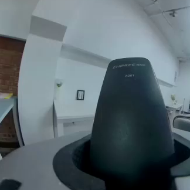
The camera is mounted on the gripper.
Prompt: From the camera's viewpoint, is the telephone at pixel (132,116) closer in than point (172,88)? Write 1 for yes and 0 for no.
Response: 1

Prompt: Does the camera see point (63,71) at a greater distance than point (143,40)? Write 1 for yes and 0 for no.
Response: 0

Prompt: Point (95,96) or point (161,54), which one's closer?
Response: Point (95,96).

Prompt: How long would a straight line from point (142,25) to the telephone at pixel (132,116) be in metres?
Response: 2.34 meters.

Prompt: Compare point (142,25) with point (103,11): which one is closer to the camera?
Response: Point (103,11).

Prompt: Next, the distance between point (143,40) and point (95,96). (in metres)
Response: 1.66 meters.

